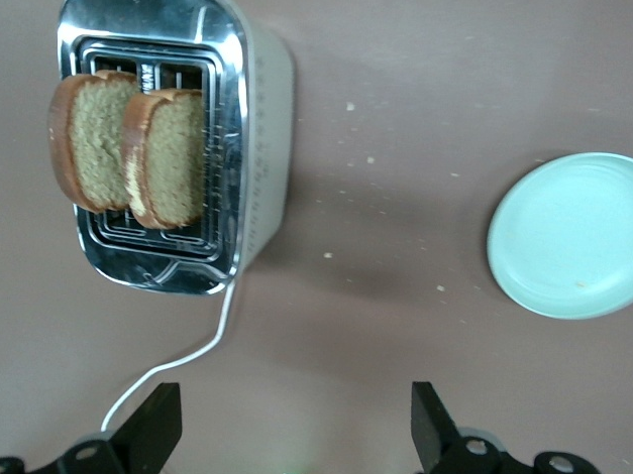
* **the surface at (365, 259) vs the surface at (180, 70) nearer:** The surface at (180, 70)
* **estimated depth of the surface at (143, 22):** 280 millimetres
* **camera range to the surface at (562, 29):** 397 millimetres
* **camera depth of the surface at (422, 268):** 496 millimetres
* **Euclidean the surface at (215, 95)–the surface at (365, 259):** 286 millimetres
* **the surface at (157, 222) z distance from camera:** 292 millimetres
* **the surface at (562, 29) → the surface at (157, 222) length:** 435 millimetres
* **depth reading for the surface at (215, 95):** 290 millimetres
